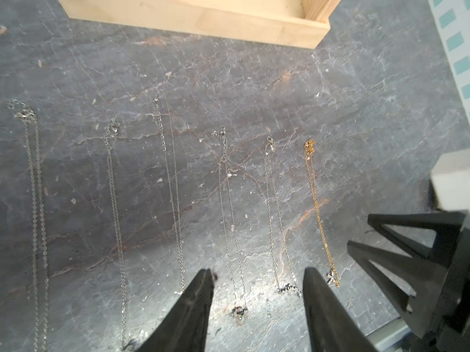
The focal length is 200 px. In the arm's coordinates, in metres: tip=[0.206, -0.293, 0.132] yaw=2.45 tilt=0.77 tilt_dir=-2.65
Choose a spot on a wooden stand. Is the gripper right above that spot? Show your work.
Wooden stand: at (285, 22)
Going straight down, the gripper lands at: (214, 249)
Offset right in the image ≈ 0.071 m
Offset up in the image ≈ 0.254 m
Image right, in the arm's axes = (cos(yaw), sin(yaw)) = (cos(2.45), sin(2.45)) = (-0.770, 0.638)
Image up, in the arm's axes = (-sin(yaw), cos(yaw)) = (-0.638, -0.770)
Move = offset right × image right + offset up × image up = 0.071 × (-0.770, 0.638) + 0.254 × (-0.638, -0.770) = (-0.217, -0.150) m
New position = tip + move = (0.206, -0.293) + (-0.217, -0.150) = (-0.011, -0.443) m
Length of the move = √((-0.217)² + (-0.150)²) = 0.264 m
Lined up (within 0.02 m)? 0.264 ≥ 0.02, so no
